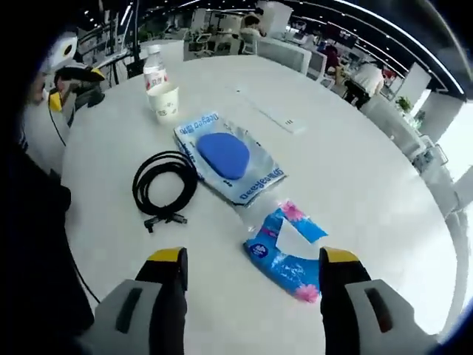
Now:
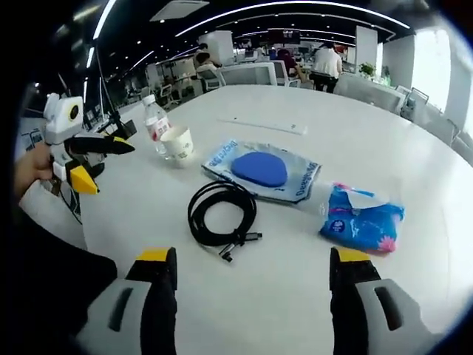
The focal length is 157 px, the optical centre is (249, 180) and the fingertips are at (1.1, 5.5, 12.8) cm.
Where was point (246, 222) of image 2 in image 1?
[178, 203]
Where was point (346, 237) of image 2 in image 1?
[265, 265]
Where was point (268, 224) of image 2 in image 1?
[200, 213]
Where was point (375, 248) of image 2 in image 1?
[292, 291]
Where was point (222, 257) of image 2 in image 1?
[145, 225]
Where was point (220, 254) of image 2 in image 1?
[145, 222]
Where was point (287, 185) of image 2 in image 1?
[238, 182]
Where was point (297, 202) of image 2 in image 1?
[236, 204]
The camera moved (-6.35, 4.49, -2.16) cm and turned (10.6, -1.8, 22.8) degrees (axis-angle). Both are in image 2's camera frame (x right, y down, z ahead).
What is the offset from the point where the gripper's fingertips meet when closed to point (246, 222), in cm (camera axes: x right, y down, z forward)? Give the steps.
Match in image 1: (178, 203)
Lens distortion: too large to triangulate
Estimated depth ≈ 21.4 cm
Right of the camera ≈ -0.5 cm
Down from the camera ≈ 5.9 cm
Offset = (right, down, depth) - fingertips = (-0.5, 5.9, 21.4) - (1.1, 5.5, 12.8) = (-1.6, 0.4, 8.6) cm
Between the fingers? no
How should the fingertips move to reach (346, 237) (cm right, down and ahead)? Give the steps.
Match in image 1: (265, 265)
Lens distortion: noticeable, but triangulation still works here
Without the rotation = (265, 265) rotated by (-10.6, 1.8, -22.8) degrees = (314, 291)
Parallax in y = 291 - 237 = 54 px
Pixels from centre = 291 - 180 = 111 px
Depth = (focal length × move down - pixels from centre × move ahead) / parallax = (157 × 4.49 - 111 × (-2.16)) / 54 = (704.93 - (-239.76)) / 54 = 944.69 / 54 = 17.5 cm
Right of the camera ≈ 13.3 cm
Down from the camera ≈ 7.7 cm
Offset = (right, down, depth) - fingertips = (13.3, 7.7, 17.5) - (1.1, 5.5, 12.8) = (12.2, 2.2, 4.7) cm
Between the fingers? no
